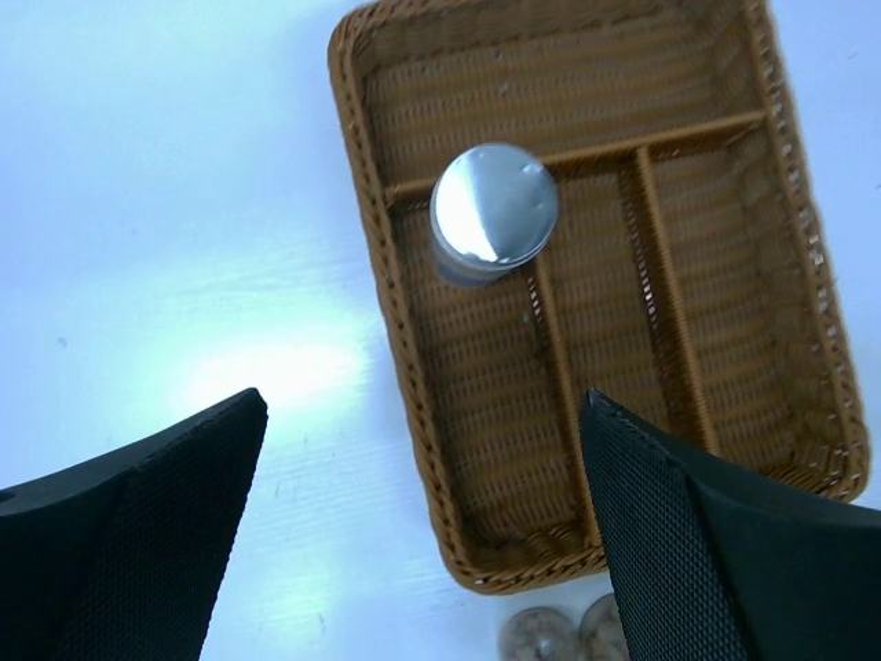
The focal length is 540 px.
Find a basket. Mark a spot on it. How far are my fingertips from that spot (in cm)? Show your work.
Where the fingertips would meet: pixel (418, 396), depth ~ 14.9 cm
Basket: pixel (677, 295), depth ~ 35.4 cm
Ahead = object depth - fingertip depth = 35.4 - 14.9 = 20.5 cm
Right of the fingertips ~ 16.2 cm
Down from the fingertips ~ -4.3 cm
Distance = sqrt(ahead**2 + right**2 + down**2) = sqrt(20.5**2 + 16.2**2 + (-4.3)**2) = 26.5 cm
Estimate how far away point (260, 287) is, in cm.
40.3
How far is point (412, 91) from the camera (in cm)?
39.8
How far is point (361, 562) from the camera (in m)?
0.405
